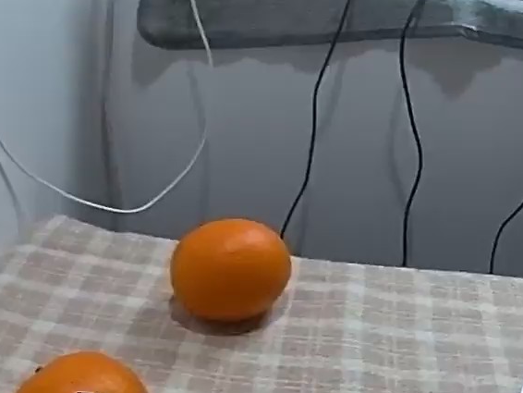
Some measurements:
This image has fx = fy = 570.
grip width for the big orange near <234, 265> - 2.9 in.
Euclidean distance the ledge near <249, 6> to the big orange near <234, 265> - 11.4 in.
farthest of the ledge near <249, 6> and the big orange near <234, 265> - The ledge.
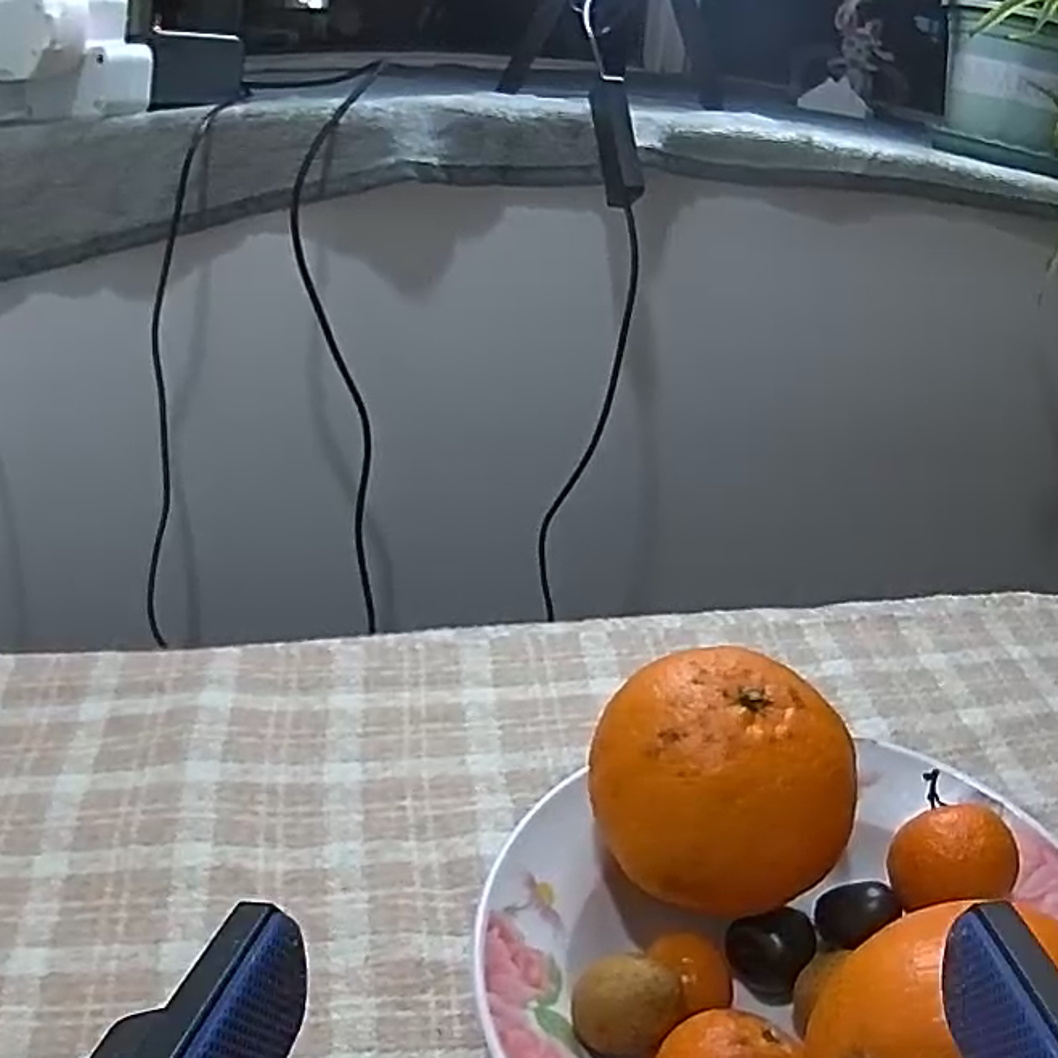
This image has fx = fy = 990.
Euclidean distance the floral white plate near <559, 906> to the big orange near <720, 761> - 2.4 in.
